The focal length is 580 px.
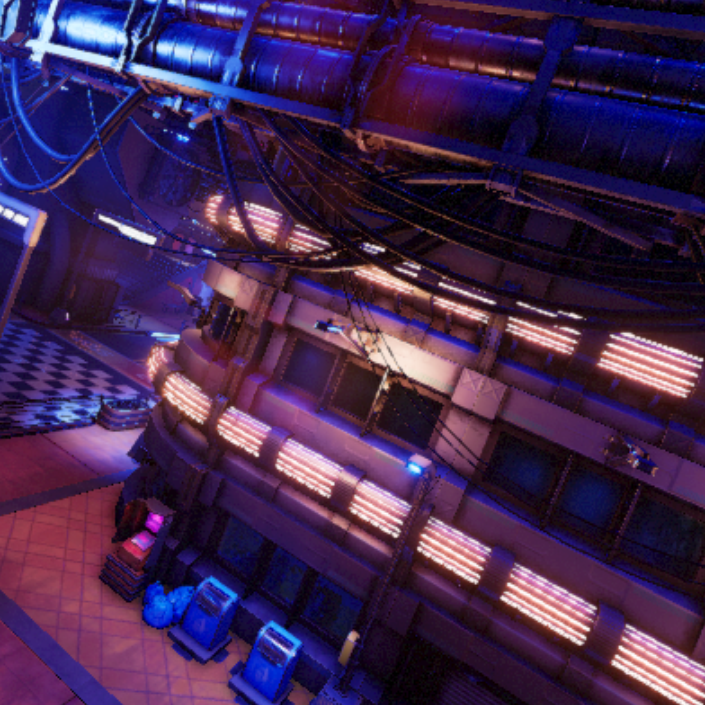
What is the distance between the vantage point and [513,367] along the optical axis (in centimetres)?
1236

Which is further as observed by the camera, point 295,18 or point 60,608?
point 60,608

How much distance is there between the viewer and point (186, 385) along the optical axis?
1401 centimetres

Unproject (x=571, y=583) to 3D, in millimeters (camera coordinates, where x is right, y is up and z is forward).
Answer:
(3848, -4100, 11809)

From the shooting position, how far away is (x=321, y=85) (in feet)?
30.0

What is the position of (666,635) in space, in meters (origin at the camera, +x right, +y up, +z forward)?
(5.20, -4.70, 11.37)

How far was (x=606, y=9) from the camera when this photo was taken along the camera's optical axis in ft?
25.0

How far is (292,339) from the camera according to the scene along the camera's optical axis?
1410 cm

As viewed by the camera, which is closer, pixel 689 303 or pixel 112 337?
pixel 689 303

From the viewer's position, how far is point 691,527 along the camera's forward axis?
1188 cm

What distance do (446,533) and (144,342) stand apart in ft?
98.4

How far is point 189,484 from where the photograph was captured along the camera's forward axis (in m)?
13.9

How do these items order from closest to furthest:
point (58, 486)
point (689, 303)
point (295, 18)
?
point (295, 18) < point (689, 303) < point (58, 486)

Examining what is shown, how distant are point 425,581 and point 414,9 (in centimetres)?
1251

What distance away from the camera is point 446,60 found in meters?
9.40

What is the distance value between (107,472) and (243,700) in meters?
8.82

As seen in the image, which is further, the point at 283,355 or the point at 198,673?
the point at 283,355

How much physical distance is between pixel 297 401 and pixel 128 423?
36.6ft

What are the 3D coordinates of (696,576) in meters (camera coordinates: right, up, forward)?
(5.92, -3.82, 11.71)

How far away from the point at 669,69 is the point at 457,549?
347 inches

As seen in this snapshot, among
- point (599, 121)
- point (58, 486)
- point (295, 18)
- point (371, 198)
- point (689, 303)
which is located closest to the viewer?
point (599, 121)

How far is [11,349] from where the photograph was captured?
997 inches

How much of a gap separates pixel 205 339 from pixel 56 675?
7960mm
